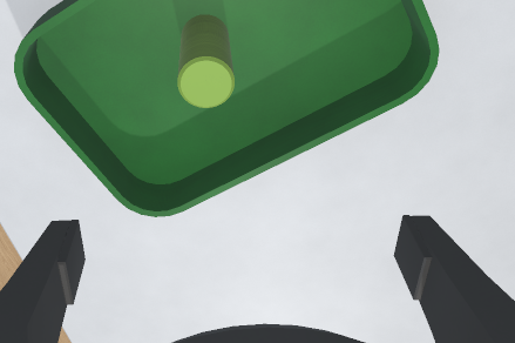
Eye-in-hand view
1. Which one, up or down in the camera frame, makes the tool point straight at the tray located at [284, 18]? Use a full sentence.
For the fingers to point right at the tray, the wrist-cam view says move up.
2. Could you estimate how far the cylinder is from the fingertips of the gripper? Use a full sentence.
The cylinder sits 8.8 centimetres from the gripper's fingertips.
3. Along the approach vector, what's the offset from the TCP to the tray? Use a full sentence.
Looking down the gripper's axis, the fingertips are behind the tray by 14.1 centimetres.
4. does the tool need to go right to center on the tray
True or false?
true
